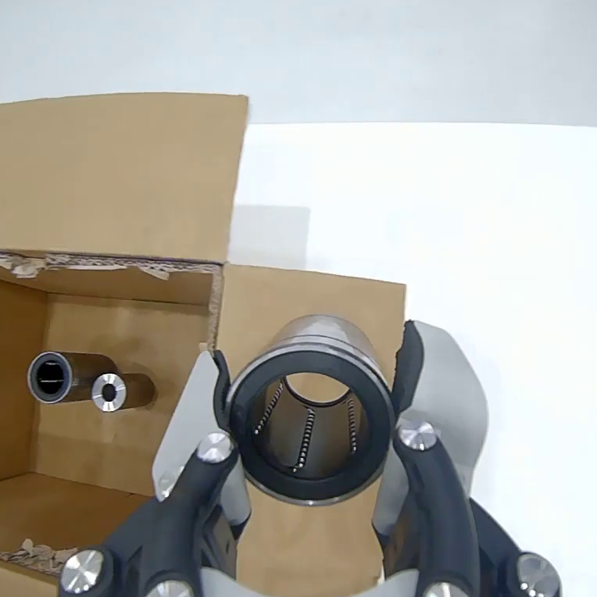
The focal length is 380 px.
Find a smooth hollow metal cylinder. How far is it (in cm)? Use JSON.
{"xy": [58, 376], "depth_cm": 38.8}
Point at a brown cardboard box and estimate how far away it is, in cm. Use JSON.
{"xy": [75, 223], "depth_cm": 26.1}
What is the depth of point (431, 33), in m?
0.977
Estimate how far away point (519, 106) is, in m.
0.928
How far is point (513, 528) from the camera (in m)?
0.351
